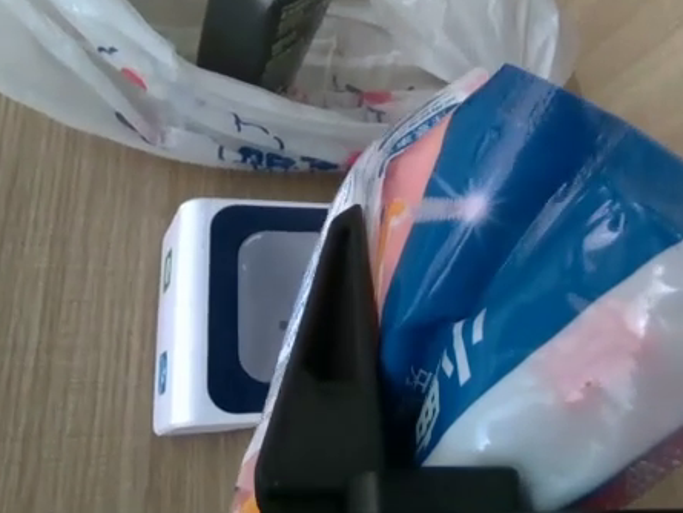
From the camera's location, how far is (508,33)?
29.8 centimetres

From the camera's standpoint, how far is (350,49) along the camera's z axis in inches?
13.15

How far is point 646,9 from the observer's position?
35.3 cm

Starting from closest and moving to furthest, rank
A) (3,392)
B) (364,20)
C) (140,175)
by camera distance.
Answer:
(3,392) < (140,175) < (364,20)

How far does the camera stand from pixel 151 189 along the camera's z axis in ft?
0.87

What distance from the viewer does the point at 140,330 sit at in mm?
244

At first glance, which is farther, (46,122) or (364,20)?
(364,20)

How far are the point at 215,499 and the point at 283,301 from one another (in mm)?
104

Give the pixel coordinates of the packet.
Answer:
(570, 303)

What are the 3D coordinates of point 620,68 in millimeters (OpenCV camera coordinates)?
(205, -138, 367)

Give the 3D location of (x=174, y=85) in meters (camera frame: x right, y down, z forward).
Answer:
(-0.076, -0.078, 0.228)

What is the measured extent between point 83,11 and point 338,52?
0.16 meters

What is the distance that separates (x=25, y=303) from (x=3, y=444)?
0.06 meters

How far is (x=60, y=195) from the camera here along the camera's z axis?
0.807 ft

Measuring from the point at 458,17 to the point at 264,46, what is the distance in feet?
0.41

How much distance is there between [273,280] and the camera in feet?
0.71

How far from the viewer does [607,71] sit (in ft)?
1.24

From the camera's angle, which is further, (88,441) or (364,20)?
(364,20)

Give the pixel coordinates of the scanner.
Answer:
(217, 320)
